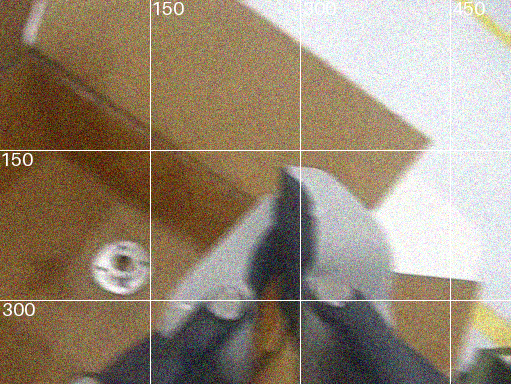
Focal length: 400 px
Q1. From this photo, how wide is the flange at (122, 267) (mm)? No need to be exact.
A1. 56 millimeters.

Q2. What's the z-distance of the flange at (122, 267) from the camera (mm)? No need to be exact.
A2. 419 millimeters.

